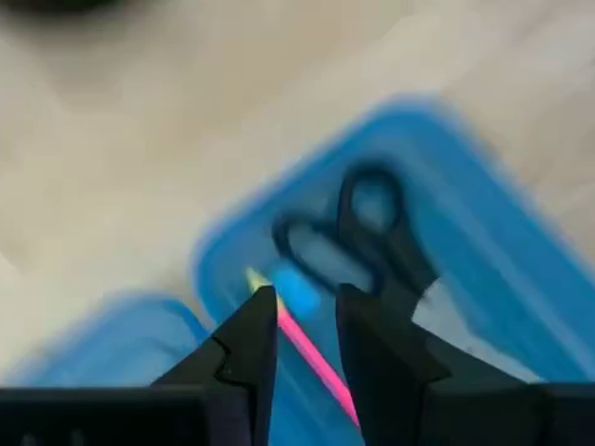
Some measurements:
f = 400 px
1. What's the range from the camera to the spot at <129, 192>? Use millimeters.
Close to 214 mm.
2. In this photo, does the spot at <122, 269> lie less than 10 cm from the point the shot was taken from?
no
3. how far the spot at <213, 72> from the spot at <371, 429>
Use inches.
That's roughly 8.2 in.
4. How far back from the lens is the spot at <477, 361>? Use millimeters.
I'd say 67 mm.
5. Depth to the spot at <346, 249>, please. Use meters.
The spot at <346, 249> sits about 0.216 m away.
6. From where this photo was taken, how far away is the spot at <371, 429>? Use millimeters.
Somewhere near 81 mm.
